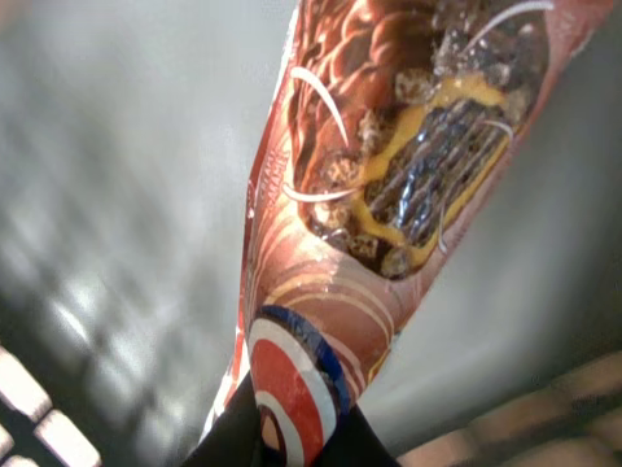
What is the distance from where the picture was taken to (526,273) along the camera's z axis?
14.7 cm

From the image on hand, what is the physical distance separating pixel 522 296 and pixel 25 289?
0.596 ft

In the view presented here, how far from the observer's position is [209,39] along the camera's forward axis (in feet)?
0.419

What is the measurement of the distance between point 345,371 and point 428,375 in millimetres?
109

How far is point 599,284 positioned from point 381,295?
11.9 centimetres

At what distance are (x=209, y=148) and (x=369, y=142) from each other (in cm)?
8.9

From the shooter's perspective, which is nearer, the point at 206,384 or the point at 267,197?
the point at 267,197

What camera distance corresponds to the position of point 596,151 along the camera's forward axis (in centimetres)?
13.4

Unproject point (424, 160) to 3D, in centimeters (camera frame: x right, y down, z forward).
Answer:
(1.7, -1.1, 6.4)

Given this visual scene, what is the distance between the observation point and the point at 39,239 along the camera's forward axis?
147 mm

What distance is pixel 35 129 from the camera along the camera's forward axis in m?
0.135

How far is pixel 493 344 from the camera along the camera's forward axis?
6.10 inches

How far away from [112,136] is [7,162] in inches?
1.56

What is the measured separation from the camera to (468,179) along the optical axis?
6.9cm

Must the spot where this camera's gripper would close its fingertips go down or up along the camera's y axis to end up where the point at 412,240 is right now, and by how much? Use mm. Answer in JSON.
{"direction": "up", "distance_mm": 33}

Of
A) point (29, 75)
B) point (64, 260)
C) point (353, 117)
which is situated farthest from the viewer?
point (64, 260)

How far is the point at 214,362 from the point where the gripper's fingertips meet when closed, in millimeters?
77

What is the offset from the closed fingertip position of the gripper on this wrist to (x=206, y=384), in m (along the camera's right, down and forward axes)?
(-0.035, 0.027, 0.072)

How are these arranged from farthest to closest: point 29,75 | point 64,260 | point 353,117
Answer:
point 64,260
point 29,75
point 353,117

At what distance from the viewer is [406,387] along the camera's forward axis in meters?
0.162

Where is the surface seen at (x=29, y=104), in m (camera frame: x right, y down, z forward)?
(-0.094, -0.043, 0.133)

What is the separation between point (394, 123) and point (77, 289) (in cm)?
14.2

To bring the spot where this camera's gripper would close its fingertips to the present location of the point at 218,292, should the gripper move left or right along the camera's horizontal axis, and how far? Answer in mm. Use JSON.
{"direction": "left", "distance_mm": 27}

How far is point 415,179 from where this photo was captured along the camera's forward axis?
64 millimetres

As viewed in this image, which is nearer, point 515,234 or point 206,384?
point 515,234

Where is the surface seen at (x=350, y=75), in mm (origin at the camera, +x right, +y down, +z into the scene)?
(6, -23, 62)
